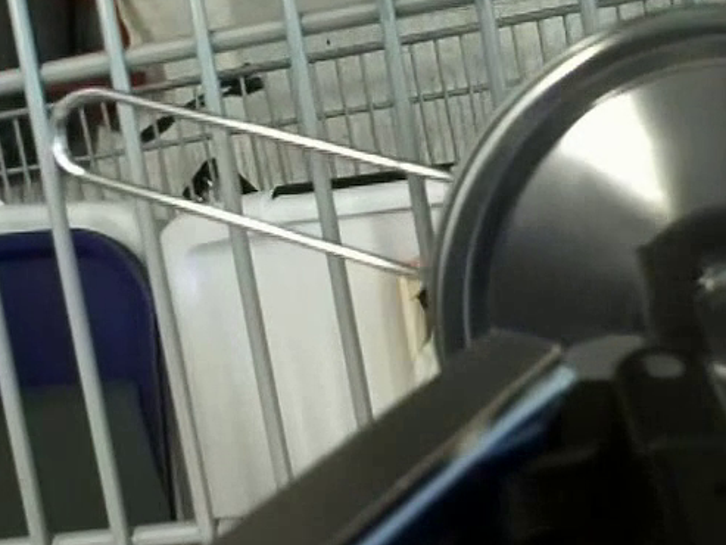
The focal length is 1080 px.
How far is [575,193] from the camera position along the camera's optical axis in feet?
0.612

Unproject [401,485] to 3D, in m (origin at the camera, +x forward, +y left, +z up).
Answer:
(0.105, -0.004, -0.020)

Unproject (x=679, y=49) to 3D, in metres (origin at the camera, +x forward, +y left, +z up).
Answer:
(0.180, -0.055, 0.039)

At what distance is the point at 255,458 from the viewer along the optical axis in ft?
2.363

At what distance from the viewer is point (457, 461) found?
10.8 cm

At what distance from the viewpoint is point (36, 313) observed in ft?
2.382

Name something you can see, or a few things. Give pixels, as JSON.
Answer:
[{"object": "pot", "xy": [252, 130]}]

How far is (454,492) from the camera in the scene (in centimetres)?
10.7

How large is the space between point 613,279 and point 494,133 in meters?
0.033

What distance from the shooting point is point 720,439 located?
105mm

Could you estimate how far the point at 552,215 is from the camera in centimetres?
18.8

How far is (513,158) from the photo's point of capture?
186 millimetres
